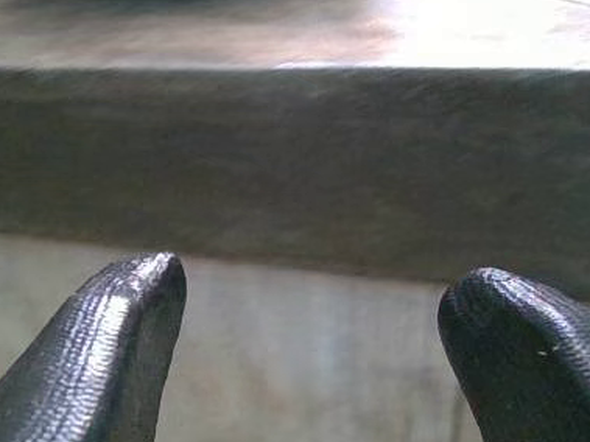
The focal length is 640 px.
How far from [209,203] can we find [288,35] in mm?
66

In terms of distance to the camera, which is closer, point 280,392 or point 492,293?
point 492,293

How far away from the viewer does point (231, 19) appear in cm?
24.2

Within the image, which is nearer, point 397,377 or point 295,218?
point 295,218

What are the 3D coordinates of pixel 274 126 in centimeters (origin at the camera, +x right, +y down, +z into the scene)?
(-0.6, -3.0, 20.5)

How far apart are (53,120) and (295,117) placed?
0.301 feet

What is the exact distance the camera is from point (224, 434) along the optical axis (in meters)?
0.364

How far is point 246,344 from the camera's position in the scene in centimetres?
30.9

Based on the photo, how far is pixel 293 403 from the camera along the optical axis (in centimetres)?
32.9

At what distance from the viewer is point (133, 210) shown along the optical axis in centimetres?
24.6

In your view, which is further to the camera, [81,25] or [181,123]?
[81,25]

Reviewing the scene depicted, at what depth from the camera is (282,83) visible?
196 mm

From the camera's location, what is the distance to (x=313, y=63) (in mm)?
195

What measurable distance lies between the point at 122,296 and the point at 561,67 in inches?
5.58

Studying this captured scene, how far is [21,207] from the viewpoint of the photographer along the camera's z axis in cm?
26.3

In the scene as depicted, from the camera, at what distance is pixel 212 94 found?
0.205 metres

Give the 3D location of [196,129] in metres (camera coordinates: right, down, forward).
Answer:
(-0.033, -0.031, 0.215)

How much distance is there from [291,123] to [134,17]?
0.321 ft

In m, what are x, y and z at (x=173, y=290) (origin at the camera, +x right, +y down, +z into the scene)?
(-0.018, 0.010, 0.096)

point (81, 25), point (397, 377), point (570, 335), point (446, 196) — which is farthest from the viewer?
point (397, 377)

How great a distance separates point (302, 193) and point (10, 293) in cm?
20.2

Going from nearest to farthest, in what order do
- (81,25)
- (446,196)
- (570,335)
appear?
(570,335) → (446,196) → (81,25)

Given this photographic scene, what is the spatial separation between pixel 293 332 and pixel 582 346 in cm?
22.7
